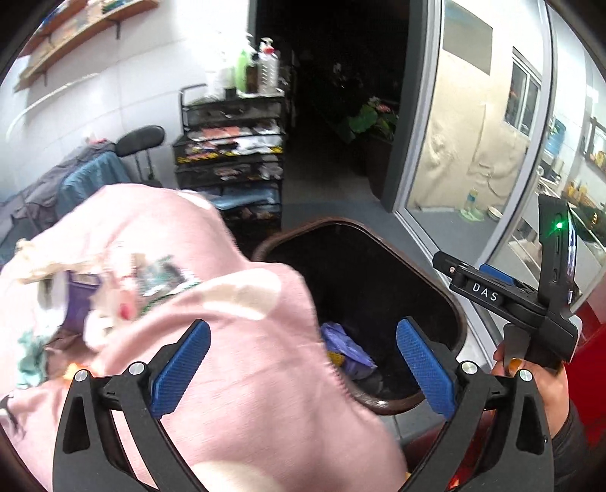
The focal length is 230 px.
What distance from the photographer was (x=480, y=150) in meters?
1.329

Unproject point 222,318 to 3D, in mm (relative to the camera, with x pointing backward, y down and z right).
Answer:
(-173, 51, -65)

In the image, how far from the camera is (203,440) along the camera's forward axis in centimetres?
9.9

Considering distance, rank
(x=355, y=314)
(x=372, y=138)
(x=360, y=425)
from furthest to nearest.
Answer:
(x=372, y=138), (x=355, y=314), (x=360, y=425)

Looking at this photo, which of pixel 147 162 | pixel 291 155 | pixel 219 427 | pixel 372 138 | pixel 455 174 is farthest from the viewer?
pixel 291 155

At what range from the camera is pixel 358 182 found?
6.782 ft

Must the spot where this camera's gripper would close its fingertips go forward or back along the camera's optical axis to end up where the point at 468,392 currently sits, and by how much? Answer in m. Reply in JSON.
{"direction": "back", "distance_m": 0.080}

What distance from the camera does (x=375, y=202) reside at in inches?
70.29

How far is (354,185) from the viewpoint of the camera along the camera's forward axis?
2002mm

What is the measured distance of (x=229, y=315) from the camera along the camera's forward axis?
17.7cm

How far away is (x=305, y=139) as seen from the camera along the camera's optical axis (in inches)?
119.70

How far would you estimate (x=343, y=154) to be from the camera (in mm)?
2657

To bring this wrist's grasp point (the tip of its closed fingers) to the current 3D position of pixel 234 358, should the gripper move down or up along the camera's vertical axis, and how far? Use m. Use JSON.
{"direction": "down", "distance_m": 0.042}

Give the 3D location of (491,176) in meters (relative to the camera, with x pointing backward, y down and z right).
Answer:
(-1.509, -0.704, 1.699)

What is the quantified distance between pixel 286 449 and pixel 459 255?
153.8cm

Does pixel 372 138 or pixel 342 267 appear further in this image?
pixel 372 138

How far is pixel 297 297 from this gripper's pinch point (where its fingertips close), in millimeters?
72

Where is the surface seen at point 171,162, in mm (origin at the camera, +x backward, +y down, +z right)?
(-1081, -514, -743)

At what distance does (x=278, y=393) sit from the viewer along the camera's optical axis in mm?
141

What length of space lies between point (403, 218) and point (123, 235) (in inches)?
65.09

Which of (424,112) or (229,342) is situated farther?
(424,112)

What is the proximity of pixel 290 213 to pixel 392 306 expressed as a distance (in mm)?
1300

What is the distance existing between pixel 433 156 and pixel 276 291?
1.606 m

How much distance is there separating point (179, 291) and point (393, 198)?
165.6 centimetres

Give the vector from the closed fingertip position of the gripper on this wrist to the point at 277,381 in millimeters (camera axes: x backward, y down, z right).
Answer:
(-18, 56, -19)

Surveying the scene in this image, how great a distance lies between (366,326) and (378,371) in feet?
0.385
